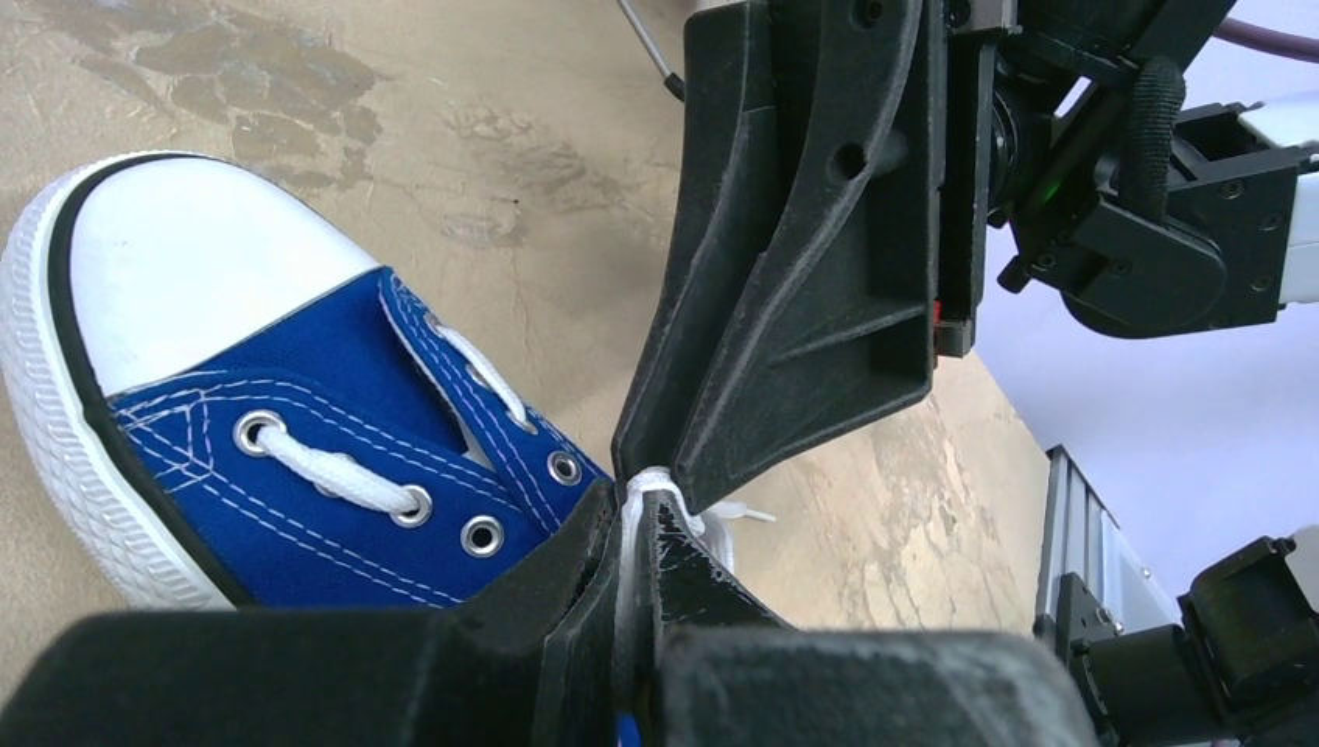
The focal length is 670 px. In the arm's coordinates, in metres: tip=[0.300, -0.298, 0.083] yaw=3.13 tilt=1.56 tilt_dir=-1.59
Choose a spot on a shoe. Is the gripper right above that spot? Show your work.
Shoe: at (294, 455)
Where the gripper would land: (634, 492)
Offset right in the image ≈ -0.063 m
Offset up in the image ≈ -0.001 m
Image right, in the arm's axes = (cos(yaw), sin(yaw)) = (cos(3.13), sin(3.13)) = (-1.000, 0.012)
Image up, in the arm's axes = (-sin(yaw), cos(yaw)) = (-0.012, -1.000)
Move = offset right × image right + offset up × image up = -0.063 × (-1.000, 0.012) + (-0.001) × (-0.012, -1.000) = (0.063, 0.000) m
New position = tip + move = (0.300, -0.298) + (0.063, 0.000) = (0.363, -0.298) m
Distance to move = √(0.063² + 0.000²) = 0.063 m
Lined up (within 0.02 m)? 0.063 ≥ 0.02, so no
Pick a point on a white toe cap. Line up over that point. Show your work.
White toe cap: at (204, 256)
Where the gripper would land: (634, 492)
Offset right in the image ≈ -0.096 m
Offset up in the image ≈ 0.035 m
Image right, in the arm's axes = (cos(yaw), sin(yaw)) = (cos(3.13), sin(3.13)) = (-1.000, 0.012)
Image up, in the arm's axes = (-sin(yaw), cos(yaw)) = (-0.012, -1.000)
Move = offset right × image right + offset up × image up = -0.096 × (-1.000, 0.012) + 0.035 × (-0.012, -1.000) = (0.096, -0.036) m
New position = tip + move = (0.300, -0.298) + (0.096, -0.036) = (0.396, -0.334) m
Distance to move = √(0.096² + (-0.036)²) = 0.103 m
Lined up already (within 0.02 m)? 0.103 ≥ 0.02, so no
